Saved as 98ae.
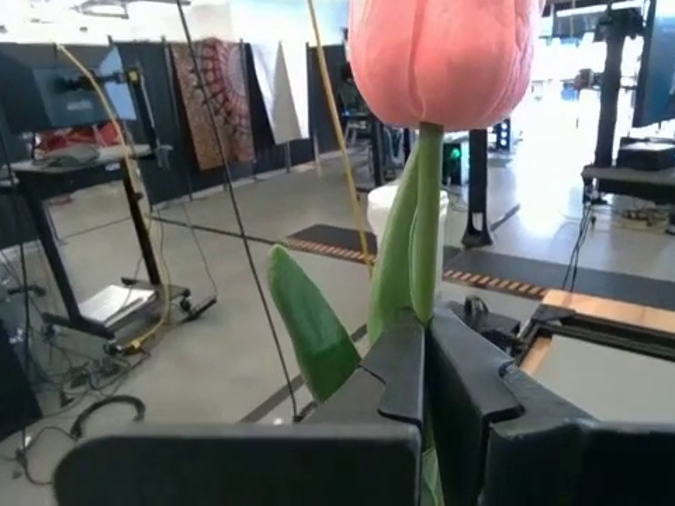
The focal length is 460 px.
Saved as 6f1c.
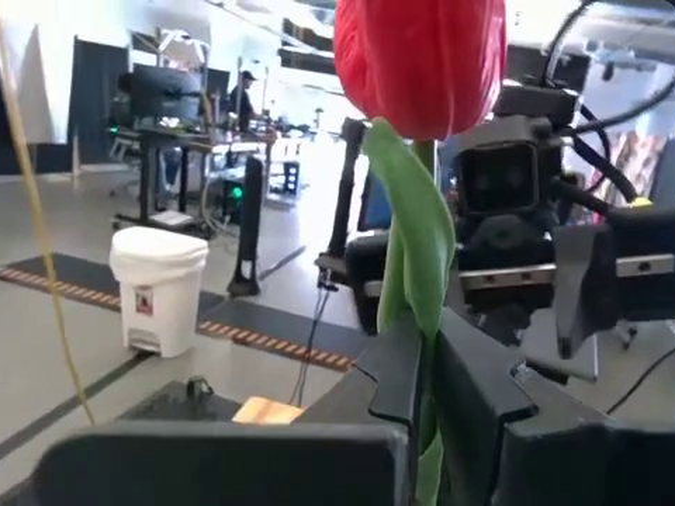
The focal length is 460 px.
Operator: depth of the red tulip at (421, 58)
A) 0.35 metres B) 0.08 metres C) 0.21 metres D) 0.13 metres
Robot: B) 0.08 metres
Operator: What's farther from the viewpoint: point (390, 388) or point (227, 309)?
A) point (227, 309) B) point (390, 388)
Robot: A) point (227, 309)
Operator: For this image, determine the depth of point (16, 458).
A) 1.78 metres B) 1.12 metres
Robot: A) 1.78 metres
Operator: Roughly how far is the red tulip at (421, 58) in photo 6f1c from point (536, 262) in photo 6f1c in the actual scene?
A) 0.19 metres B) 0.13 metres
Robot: A) 0.19 metres
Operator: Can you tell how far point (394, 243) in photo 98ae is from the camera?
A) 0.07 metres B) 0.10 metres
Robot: B) 0.10 metres
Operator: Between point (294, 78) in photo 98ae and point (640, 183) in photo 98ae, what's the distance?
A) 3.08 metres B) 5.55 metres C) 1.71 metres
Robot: B) 5.55 metres
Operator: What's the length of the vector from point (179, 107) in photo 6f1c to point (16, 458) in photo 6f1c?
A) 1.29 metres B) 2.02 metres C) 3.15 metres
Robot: C) 3.15 metres
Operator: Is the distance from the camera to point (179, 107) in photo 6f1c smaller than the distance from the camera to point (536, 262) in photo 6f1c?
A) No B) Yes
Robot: A) No
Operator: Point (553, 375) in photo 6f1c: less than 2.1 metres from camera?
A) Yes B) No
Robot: A) Yes
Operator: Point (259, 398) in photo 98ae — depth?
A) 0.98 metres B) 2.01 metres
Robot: B) 2.01 metres
